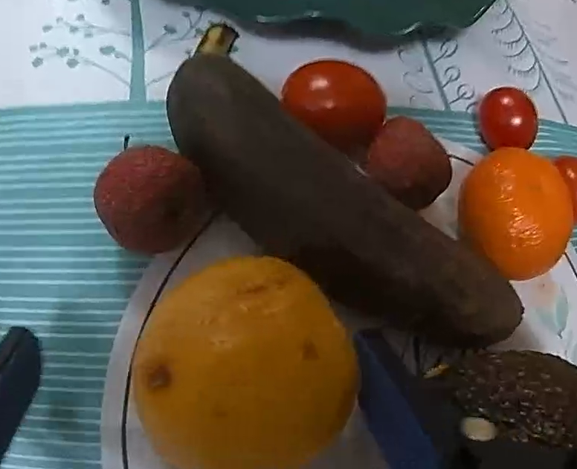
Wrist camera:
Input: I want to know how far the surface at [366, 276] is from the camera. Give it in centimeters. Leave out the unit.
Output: 12.2
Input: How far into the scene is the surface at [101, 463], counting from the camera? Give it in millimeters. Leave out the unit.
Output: 113
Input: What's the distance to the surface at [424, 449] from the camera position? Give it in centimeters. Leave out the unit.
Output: 7.4
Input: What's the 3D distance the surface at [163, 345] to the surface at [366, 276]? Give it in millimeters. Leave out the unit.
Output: 57
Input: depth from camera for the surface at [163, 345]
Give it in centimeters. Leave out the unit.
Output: 9.0
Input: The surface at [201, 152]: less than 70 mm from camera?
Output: No
